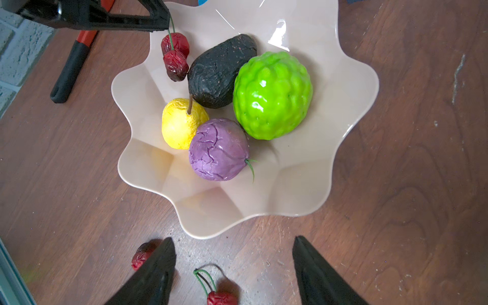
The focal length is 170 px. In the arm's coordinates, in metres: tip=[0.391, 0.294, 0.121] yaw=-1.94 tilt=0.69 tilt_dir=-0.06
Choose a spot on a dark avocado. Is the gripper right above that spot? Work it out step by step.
Dark avocado: at (214, 69)
Where the gripper would land: (248, 223)
Error right in the image ~ -0.032 m
Error up in the image ~ 0.139 m
Image right, in the arm's axes = (cos(yaw), sin(yaw)) = (cos(-1.94), sin(-1.94)) = (-0.361, -0.933)
Image up, in the arm's axes = (-sin(yaw), cos(yaw)) = (0.933, -0.361)
Move = error right * image right + error up * image up = -0.032 * (-0.361, -0.933) + 0.139 * (0.933, -0.361) = (0.141, -0.020) m
Target = tip + move = (0.391, 0.294) + (0.141, -0.020) = (0.532, 0.274) m
Distance to move = sqrt(0.141**2 + (-0.020)**2) = 0.142 m
Lined up (within 0.02 m)? 0.142 >= 0.02, so no
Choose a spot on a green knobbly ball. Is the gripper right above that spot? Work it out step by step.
Green knobbly ball: at (273, 91)
Where the gripper would land: (248, 223)
Error right in the image ~ 0.025 m
Error up in the image ~ 0.098 m
Image right, in the arm's axes = (cos(yaw), sin(yaw)) = (cos(-1.94), sin(-1.94)) = (-0.361, -0.933)
Image up, in the arm's axes = (-sin(yaw), cos(yaw)) = (0.933, -0.361)
Move = error right * image right + error up * image up = 0.025 * (-0.361, -0.933) + 0.098 * (0.933, -0.361) = (0.082, -0.059) m
Target = tip + move = (0.391, 0.294) + (0.082, -0.059) = (0.473, 0.235) m
Distance to move = sqrt(0.082**2 + (-0.059)**2) = 0.101 m
Lined up (within 0.02 m)? 0.101 >= 0.02, so no
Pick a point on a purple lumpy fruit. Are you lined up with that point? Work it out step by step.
Purple lumpy fruit: at (219, 146)
Where the gripper would land: (248, 223)
Error right in the image ~ -0.023 m
Error up in the image ~ 0.061 m
Image right, in the arm's axes = (cos(yaw), sin(yaw)) = (cos(-1.94), sin(-1.94)) = (-0.361, -0.933)
Image up, in the arm's axes = (-sin(yaw), cos(yaw)) = (0.933, -0.361)
Move = error right * image right + error up * image up = -0.023 * (-0.361, -0.933) + 0.061 * (0.933, -0.361) = (0.065, -0.001) m
Target = tip + move = (0.391, 0.294) + (0.065, -0.001) = (0.456, 0.293) m
Distance to move = sqrt(0.065**2 + (-0.001)**2) = 0.065 m
Lined up (within 0.02 m)? 0.065 >= 0.02, so no
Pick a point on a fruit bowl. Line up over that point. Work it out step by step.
Fruit bowl: at (292, 26)
Where the gripper would land: (248, 223)
Error right in the image ~ 0.048 m
Error up in the image ~ 0.181 m
Image right, in the arm's axes = (cos(yaw), sin(yaw)) = (cos(-1.94), sin(-1.94)) = (-0.361, -0.933)
Image up, in the arm's axes = (-sin(yaw), cos(yaw)) = (0.933, -0.361)
Move = error right * image right + error up * image up = 0.048 * (-0.361, -0.933) + 0.181 * (0.933, -0.361) = (0.152, -0.110) m
Target = tip + move = (0.391, 0.294) + (0.152, -0.110) = (0.543, 0.184) m
Distance to move = sqrt(0.152**2 + (-0.110)**2) = 0.188 m
Already lined up (within 0.02 m)? 0.188 >= 0.02, so no
